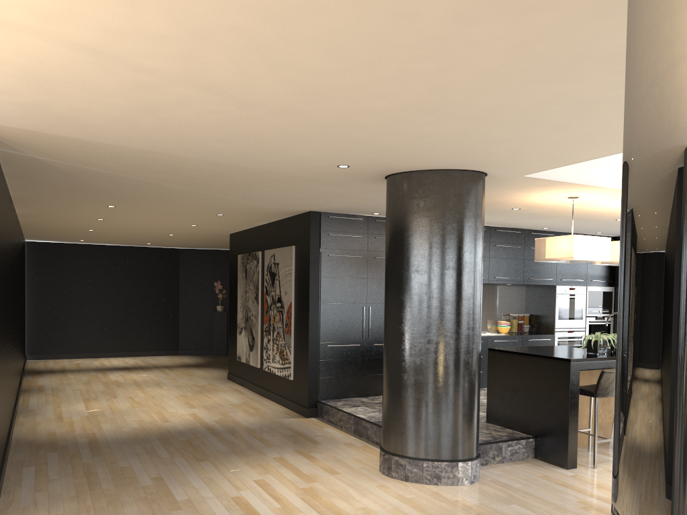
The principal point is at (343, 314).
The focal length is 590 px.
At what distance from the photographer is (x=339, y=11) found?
225 centimetres

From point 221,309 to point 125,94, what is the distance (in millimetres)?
12031

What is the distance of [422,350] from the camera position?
5.16 meters

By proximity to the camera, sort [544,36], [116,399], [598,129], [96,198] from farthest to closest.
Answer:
[116,399] > [96,198] > [598,129] > [544,36]

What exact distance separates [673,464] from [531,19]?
2329mm

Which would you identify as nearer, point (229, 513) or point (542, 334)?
point (229, 513)

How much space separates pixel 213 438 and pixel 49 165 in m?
3.28

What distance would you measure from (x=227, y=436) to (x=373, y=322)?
2597 mm

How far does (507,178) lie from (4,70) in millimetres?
4048

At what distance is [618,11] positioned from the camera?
2217 mm

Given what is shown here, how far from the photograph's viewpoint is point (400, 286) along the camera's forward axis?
5251 millimetres

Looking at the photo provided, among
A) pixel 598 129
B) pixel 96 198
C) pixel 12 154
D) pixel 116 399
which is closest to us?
pixel 598 129

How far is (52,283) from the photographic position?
45.2 feet

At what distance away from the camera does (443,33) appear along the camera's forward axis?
243 cm

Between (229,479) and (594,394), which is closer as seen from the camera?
(229,479)

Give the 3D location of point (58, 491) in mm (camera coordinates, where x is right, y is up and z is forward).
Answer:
(-2337, -1453, 4861)

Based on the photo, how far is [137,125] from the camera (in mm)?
3875

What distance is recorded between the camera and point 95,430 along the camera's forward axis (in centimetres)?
698

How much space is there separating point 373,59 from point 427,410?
3224 millimetres

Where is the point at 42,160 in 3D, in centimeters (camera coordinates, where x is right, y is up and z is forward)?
(-253, 129, 498)

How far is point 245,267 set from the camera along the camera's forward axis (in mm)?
10091

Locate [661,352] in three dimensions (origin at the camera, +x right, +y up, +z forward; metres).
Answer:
(0.22, -0.03, 0.41)
